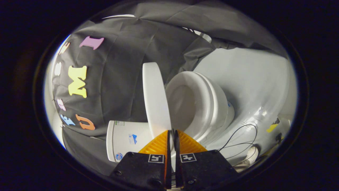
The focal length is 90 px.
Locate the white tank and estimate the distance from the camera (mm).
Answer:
[124,140], 386 mm

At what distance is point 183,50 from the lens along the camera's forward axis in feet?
2.784

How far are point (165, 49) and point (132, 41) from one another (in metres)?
0.384

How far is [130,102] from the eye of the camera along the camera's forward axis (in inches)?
39.17

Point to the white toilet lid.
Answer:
[156,98]

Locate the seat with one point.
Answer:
[209,100]

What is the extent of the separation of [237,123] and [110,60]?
127.8 centimetres

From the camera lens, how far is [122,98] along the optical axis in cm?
91.6

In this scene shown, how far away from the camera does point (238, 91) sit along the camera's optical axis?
45.3 cm

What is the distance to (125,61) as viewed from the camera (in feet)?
2.434

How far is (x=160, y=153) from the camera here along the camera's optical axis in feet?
0.252

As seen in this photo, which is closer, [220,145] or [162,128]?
[162,128]

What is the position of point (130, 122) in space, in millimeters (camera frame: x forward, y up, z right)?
(534, -210, -295)

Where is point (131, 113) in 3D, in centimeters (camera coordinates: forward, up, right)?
(106.9, -25.9, -55.5)

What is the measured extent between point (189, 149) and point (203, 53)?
99.5 cm

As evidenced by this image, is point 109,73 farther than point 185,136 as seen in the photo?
Yes

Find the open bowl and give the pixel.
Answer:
(185,106)

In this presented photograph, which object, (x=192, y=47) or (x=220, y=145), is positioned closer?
(x=220, y=145)

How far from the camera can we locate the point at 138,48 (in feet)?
2.340

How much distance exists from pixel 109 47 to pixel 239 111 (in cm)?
130.1

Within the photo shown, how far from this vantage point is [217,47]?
0.627 m
